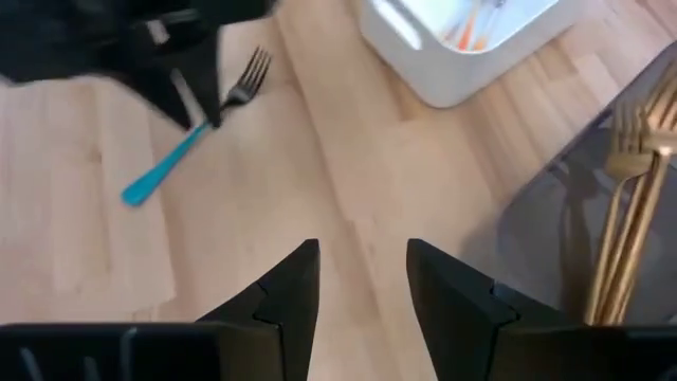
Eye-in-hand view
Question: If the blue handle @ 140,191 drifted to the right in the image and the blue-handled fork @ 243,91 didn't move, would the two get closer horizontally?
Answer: yes

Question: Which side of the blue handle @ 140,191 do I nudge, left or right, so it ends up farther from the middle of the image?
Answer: right

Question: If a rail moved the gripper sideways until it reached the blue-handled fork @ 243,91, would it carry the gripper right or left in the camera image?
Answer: left

